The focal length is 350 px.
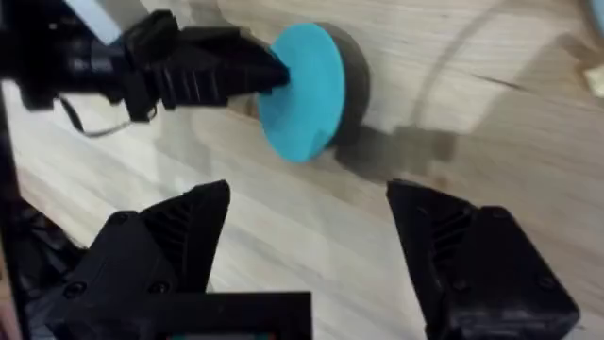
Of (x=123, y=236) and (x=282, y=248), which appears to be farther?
(x=282, y=248)

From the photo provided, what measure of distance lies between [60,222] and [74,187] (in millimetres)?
122

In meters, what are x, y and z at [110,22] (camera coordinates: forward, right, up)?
(0.256, -0.145, 0.106)

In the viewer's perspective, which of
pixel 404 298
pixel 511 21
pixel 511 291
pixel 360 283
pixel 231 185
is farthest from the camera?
pixel 231 185

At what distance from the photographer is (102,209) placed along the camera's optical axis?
22.69 inches

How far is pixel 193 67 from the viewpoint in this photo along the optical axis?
0.260m

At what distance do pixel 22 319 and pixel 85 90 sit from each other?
145.2 cm

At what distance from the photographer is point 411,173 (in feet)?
0.943

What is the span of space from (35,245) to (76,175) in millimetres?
2051

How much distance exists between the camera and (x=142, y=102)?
0.886 ft

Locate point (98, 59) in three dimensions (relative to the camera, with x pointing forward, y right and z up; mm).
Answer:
(268, -162, 82)

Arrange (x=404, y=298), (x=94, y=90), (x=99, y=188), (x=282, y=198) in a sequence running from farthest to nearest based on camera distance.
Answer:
(x=99, y=188) > (x=282, y=198) > (x=404, y=298) > (x=94, y=90)

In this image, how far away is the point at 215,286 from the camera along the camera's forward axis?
0.472 meters

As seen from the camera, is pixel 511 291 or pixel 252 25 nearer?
pixel 511 291

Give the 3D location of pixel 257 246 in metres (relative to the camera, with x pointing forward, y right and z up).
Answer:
(0.406, -0.058, -0.095)

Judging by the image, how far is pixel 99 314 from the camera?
0.332ft

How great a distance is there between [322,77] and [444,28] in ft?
0.312

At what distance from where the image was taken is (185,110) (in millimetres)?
409

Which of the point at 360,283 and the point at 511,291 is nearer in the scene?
the point at 511,291

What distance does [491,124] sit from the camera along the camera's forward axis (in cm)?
24.8

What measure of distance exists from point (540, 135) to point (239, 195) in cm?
29.4

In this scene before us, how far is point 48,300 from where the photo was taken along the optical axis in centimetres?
221.1

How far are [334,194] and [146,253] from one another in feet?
0.732
